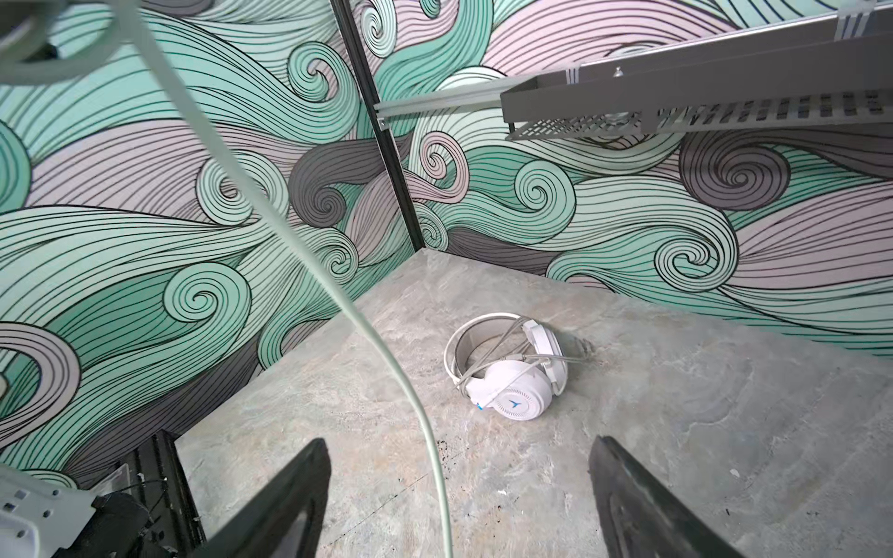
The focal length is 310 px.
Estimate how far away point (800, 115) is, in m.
0.275
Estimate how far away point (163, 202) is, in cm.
58.3
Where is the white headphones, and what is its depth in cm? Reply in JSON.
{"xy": [522, 378], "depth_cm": 42.8}
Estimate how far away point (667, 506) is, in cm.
6.3
